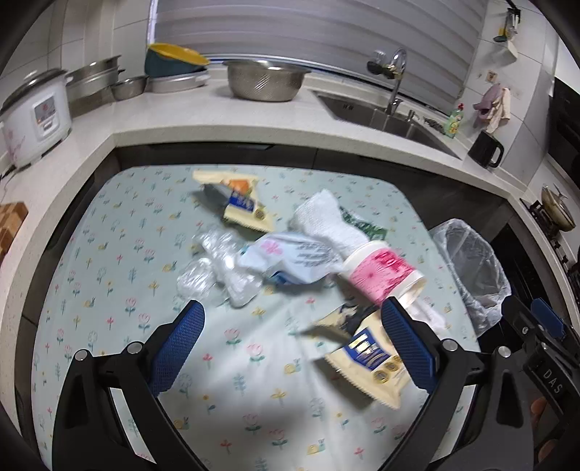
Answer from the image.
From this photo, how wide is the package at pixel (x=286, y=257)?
It's about 5.9 cm across.
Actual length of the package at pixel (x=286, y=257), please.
I make the package at pixel (x=286, y=257) about 10.7 cm.
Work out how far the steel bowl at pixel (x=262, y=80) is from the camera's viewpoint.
It's about 50.1 cm away.
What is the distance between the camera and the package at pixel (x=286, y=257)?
That's 23.8 cm.
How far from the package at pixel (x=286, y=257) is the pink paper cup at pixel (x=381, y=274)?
Close to 10.8 cm.
